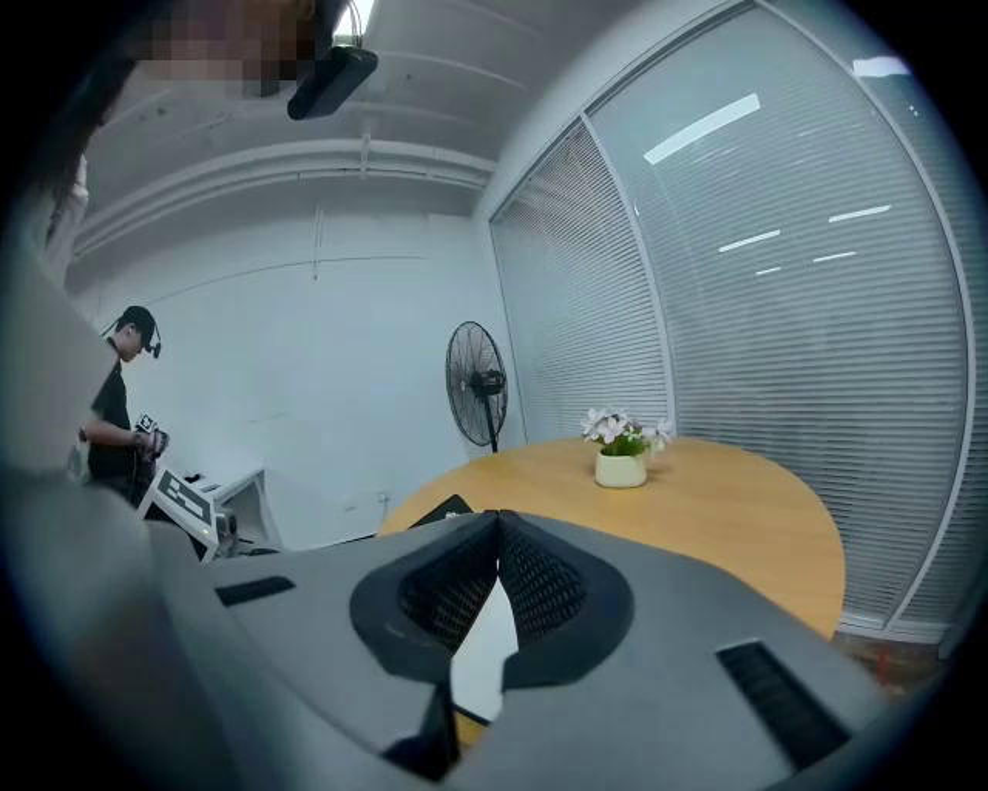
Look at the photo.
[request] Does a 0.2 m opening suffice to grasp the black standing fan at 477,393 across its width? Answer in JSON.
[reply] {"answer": false}
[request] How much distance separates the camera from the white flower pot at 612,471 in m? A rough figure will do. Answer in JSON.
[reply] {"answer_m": 0.50}
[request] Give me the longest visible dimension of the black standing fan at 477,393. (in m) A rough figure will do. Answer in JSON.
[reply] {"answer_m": 0.79}
